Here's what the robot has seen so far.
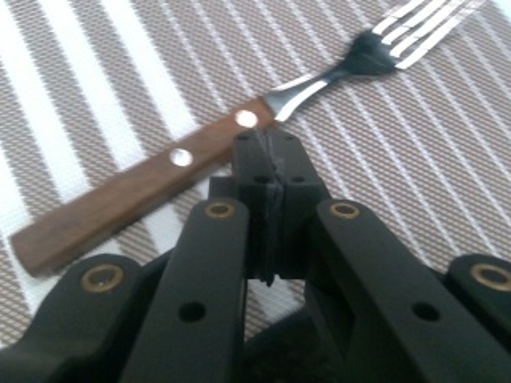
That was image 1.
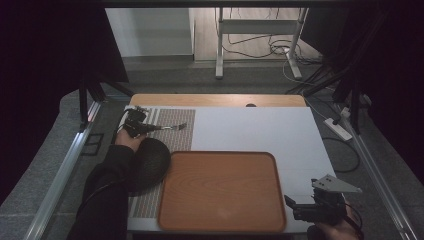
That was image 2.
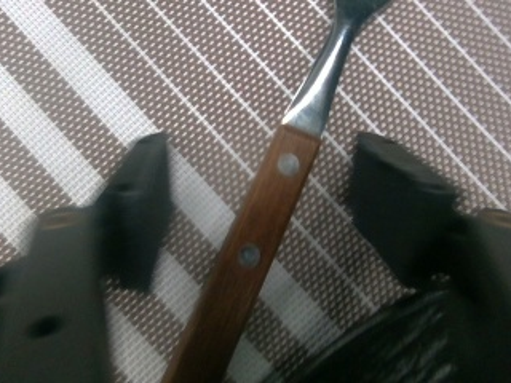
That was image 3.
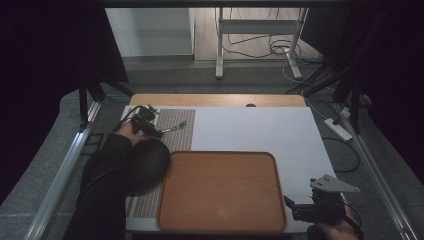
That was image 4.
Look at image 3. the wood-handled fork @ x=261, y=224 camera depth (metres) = 0.091
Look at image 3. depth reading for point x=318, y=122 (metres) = 0.106
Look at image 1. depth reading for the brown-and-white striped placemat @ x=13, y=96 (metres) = 0.127
